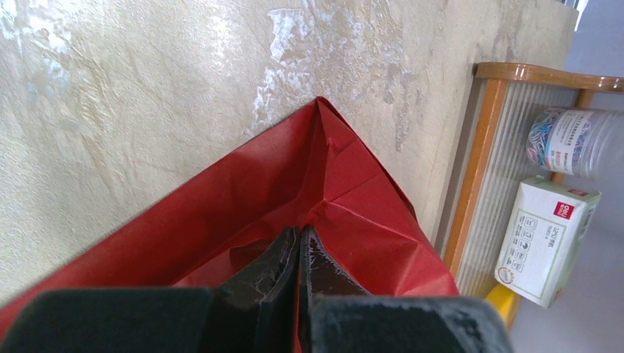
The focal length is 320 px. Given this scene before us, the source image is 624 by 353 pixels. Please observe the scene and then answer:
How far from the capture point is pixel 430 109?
0.756 feet

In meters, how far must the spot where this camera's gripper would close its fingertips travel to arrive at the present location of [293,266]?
0.054

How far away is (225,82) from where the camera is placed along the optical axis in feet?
0.483

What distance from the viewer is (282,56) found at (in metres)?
0.158

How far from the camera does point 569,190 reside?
0.918 ft

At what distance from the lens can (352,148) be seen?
18.5 centimetres

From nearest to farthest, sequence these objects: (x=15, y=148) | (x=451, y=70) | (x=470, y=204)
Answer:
1. (x=15, y=148)
2. (x=451, y=70)
3. (x=470, y=204)

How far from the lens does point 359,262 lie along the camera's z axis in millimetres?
172

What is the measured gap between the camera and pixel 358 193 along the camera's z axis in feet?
0.574

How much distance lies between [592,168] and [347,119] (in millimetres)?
212

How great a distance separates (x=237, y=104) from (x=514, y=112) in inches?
10.13

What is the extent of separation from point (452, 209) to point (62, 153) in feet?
0.859

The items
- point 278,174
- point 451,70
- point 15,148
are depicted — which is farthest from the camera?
point 451,70

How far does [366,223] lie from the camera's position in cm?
16.9

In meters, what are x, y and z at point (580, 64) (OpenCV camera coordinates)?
(0.281, -0.123, 0.333)

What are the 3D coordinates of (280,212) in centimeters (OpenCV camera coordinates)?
(-2.1, 1.9, 18.4)

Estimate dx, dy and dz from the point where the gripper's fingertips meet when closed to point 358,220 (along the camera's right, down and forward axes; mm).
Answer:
(30, -2, 20)

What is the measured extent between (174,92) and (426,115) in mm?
169

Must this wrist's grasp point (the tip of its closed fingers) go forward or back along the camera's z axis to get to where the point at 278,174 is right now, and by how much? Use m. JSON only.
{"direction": "forward", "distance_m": 0.029}

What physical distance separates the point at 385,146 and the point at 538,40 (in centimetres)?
19.4

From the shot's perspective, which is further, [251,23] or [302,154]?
[302,154]

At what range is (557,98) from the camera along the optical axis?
319 millimetres

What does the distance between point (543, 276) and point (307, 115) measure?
0.279 meters

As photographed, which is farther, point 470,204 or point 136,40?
point 470,204

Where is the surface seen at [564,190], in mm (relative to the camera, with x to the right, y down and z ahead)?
(222, 10, 280)

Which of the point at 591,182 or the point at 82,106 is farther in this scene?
the point at 591,182

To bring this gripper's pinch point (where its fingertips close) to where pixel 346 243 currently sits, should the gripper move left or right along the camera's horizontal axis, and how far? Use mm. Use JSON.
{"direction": "right", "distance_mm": 24}
